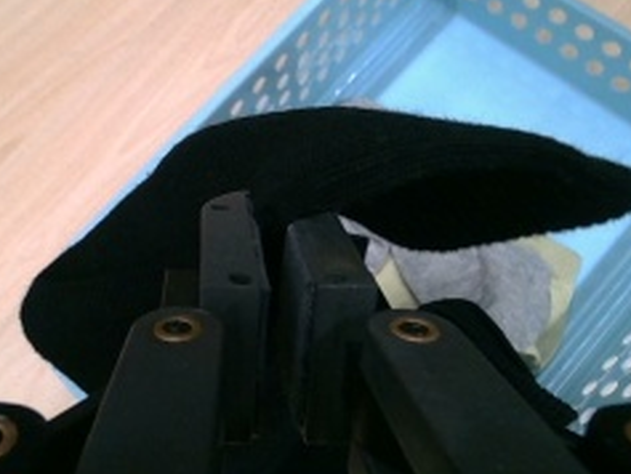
> How far does the point at [70, 33] lie from the point of view of this shot?
0.348 m
> distance camera the black sock at pixel [350, 185]
0.116 m
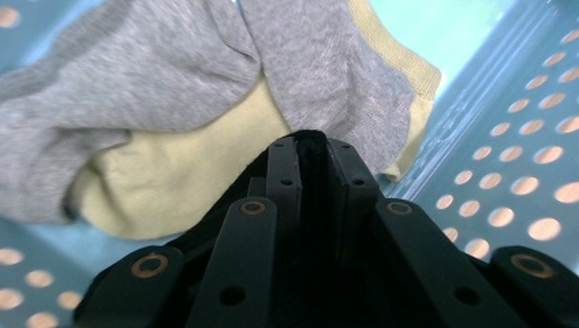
> How far does the black sock at pixel [310, 137] lie from the point of view of this shot?
0.125 m
> distance camera the point at [492, 62]
0.165 m
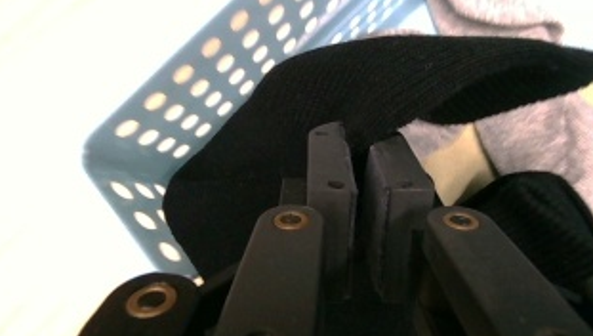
> How far does the point at [25, 329] lie from the point of view of this shot?
0.237 m
> distance camera the point at [426, 12]
0.220 m
